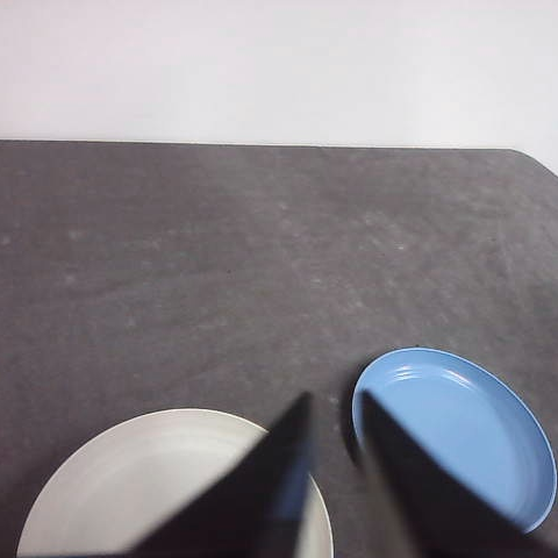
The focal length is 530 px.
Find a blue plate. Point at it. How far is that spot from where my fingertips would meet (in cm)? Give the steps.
Where the fingertips would meet: at (341, 406), depth ≈ 12.3 cm
Blue plate: at (470, 421), depth ≈ 52.8 cm
Ahead = object depth − fingertip depth = 52.8 − 12.3 = 40.5 cm
Right of the fingertips ≈ 13.1 cm
Down from the fingertips ≈ 11.2 cm
Straight-line distance = √(ahead² + right² + down²) = √(40.5² + 13.1² + 11.2²) = 44.0 cm
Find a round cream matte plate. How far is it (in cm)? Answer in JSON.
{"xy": [128, 479], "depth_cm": 39.4}
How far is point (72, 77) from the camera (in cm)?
65.3
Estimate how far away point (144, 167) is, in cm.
71.0
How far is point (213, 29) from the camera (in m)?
0.697
